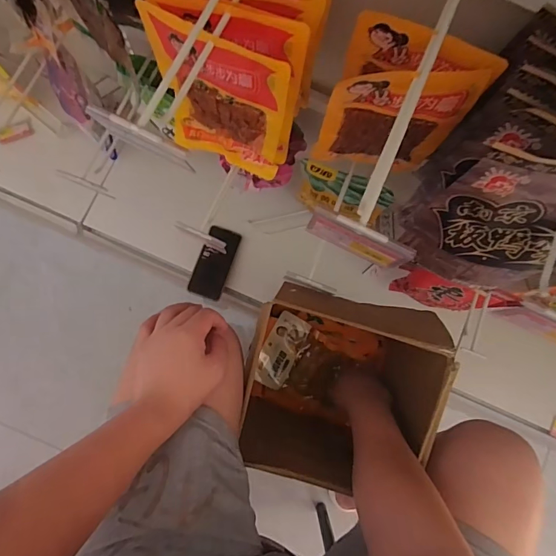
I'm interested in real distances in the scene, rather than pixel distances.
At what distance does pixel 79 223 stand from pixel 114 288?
190 mm

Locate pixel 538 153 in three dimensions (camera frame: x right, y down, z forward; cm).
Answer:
(25.3, -12.1, 39.0)

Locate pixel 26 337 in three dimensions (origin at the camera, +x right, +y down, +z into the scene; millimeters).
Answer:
(-661, 157, 1059)

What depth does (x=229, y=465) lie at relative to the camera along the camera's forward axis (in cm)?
47.8

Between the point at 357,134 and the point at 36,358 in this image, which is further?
the point at 36,358

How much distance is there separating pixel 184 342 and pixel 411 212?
34.4cm

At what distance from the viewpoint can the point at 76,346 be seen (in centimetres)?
104.7

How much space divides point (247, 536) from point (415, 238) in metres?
0.42

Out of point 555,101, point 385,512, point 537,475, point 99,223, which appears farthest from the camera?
point 99,223

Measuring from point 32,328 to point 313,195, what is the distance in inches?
32.18

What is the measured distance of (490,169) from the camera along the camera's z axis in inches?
14.66

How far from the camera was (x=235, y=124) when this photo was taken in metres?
0.48

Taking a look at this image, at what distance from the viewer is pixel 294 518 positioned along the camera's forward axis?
3.206ft

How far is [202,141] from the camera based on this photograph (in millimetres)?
563

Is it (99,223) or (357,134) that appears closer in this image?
(357,134)

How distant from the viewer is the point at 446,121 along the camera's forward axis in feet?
1.41

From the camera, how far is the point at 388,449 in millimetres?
498

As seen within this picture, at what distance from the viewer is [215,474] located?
1.469 feet

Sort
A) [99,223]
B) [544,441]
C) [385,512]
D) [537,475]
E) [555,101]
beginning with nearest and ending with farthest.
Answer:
[555,101] < [385,512] < [537,475] < [99,223] < [544,441]

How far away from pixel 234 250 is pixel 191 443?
54.9 cm

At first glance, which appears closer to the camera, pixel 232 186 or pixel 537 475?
pixel 537 475

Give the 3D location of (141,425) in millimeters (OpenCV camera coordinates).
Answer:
(-133, 144, 394)

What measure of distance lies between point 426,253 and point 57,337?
0.95 meters
